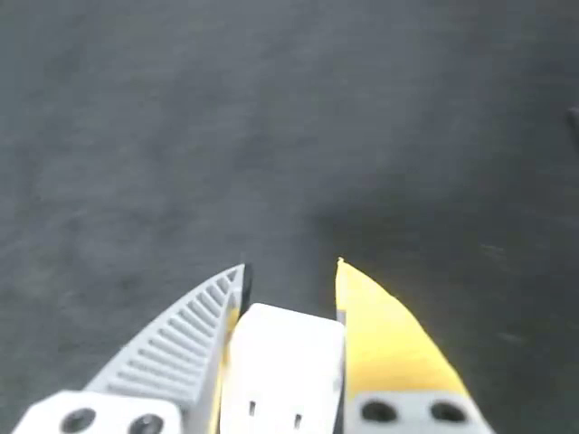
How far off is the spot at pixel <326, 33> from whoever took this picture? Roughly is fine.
The camera is 15 centimetres from the spot at pixel <326, 33>.
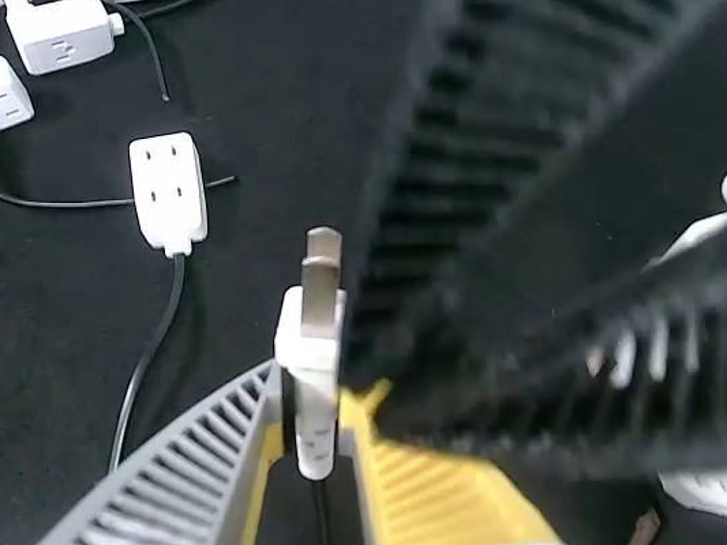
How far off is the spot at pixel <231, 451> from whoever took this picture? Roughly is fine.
The camera is 10 centimetres from the spot at pixel <231, 451>.
